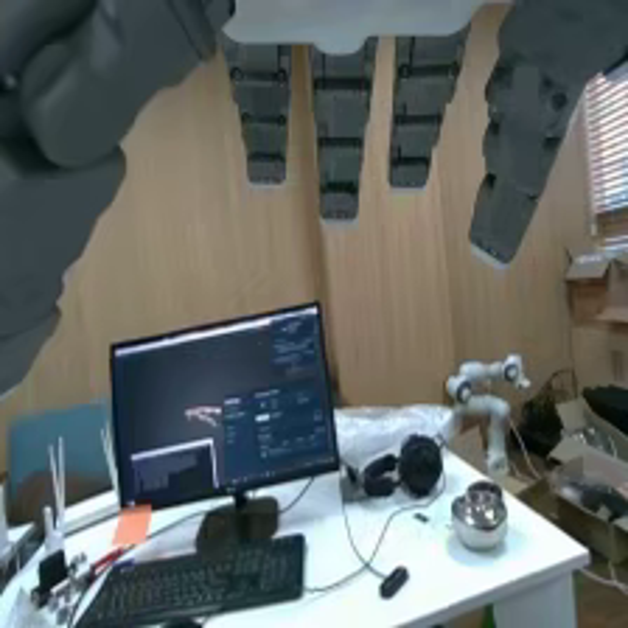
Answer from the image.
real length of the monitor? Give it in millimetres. 543 millimetres.
